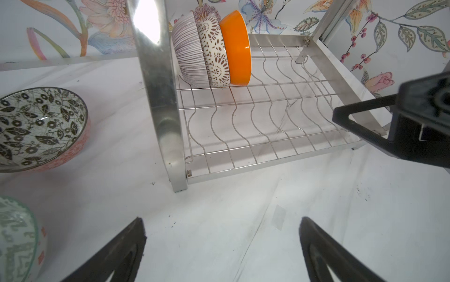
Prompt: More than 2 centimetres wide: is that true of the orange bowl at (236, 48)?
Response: Yes

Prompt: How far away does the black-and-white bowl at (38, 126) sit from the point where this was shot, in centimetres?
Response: 23.6 centimetres

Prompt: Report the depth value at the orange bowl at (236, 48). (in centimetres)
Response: 24.8 centimetres

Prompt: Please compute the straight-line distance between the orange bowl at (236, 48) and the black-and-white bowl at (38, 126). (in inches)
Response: 12.6 inches

